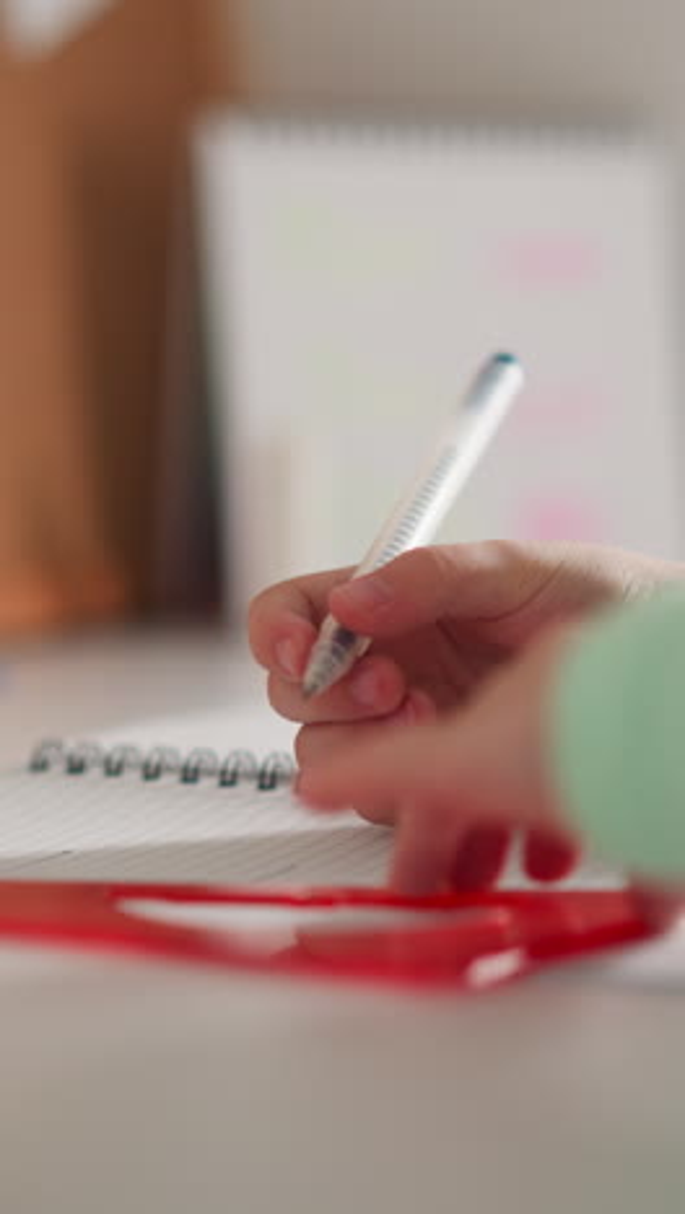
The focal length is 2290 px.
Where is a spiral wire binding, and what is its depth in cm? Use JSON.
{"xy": [164, 763], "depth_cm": 72.3}
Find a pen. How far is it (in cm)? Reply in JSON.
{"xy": [421, 507], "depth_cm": 70.1}
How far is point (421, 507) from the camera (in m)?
0.701
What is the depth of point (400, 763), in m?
0.521
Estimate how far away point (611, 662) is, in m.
0.495
